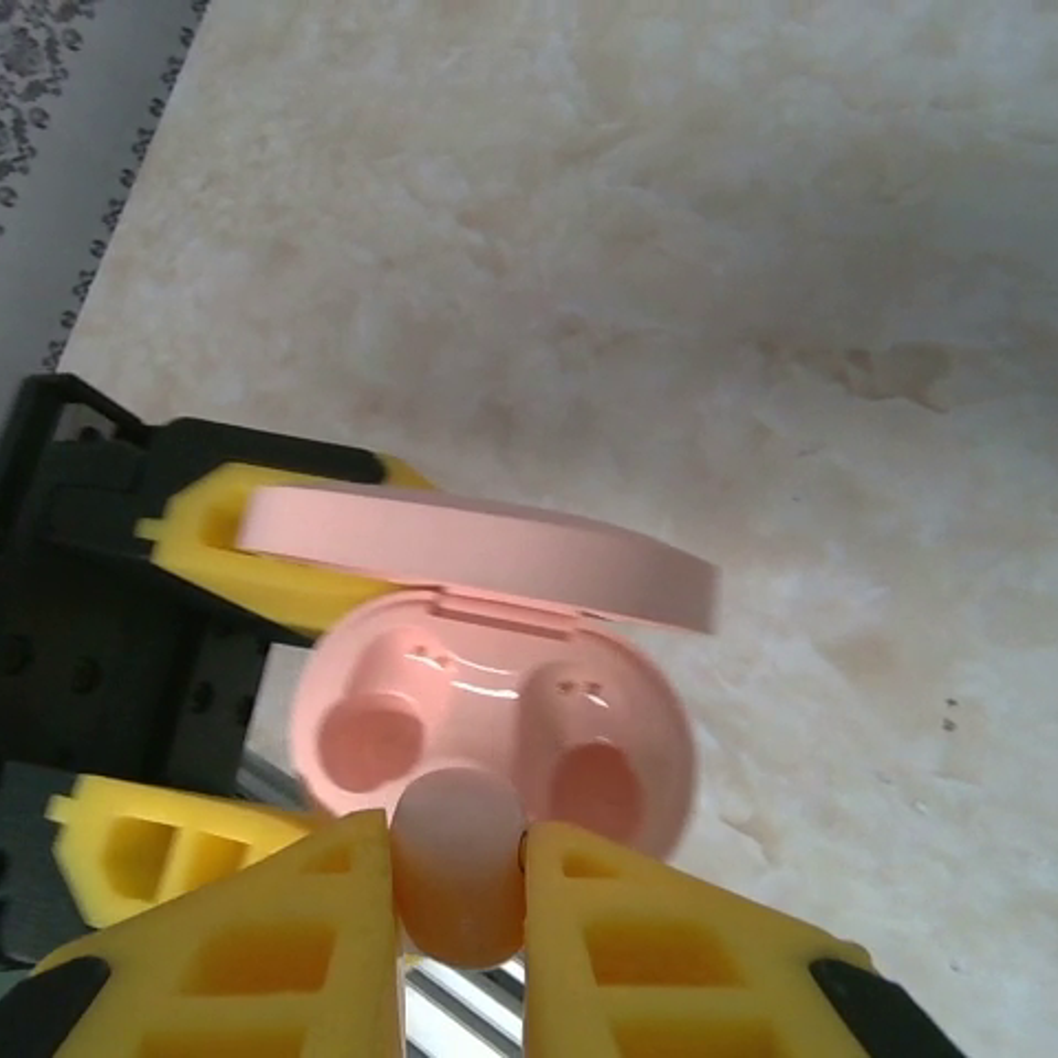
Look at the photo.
When you look at this photo, can you tell me which of the two, the pink oval plastic charging case located at (486, 666) or the lid located at (530, 556), is positioned farther away from the camera that took it?
The pink oval plastic charging case
Length of the lid located at (530, 556) (longest side), in centimeters?
5.4 cm
what's the real distance the lid located at (530, 556) to the pink oval plastic charging case located at (486, 666)
Report lengths in centimeters.
3.9 cm
